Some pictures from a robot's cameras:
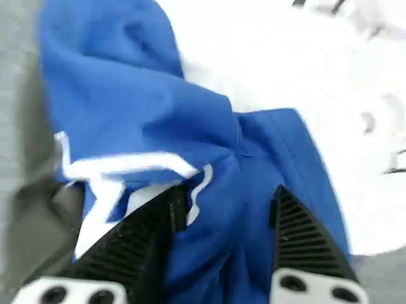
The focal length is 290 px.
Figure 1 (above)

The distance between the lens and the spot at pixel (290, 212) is 0.109 m.
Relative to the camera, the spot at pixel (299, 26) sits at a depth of 0.158 m.
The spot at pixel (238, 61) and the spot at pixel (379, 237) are 0.139 m apart.
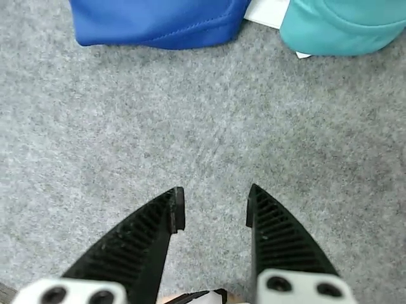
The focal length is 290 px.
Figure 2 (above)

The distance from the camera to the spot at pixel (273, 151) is 0.207 m.
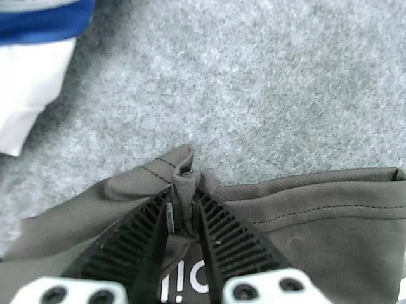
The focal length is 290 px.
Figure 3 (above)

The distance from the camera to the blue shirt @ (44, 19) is 0.086 m.
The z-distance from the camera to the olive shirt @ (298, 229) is 0.135 m.
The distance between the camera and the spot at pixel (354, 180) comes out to 0.138 m.
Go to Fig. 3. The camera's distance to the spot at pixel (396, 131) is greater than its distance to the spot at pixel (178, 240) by 0.021 m.
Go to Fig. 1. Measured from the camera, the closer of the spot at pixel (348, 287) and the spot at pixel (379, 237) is the spot at pixel (348, 287).
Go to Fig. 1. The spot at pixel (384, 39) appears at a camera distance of 0.161 m.
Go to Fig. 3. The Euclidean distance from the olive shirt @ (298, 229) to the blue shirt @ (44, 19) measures 0.130 m.
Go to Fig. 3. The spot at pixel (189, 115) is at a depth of 0.125 m.
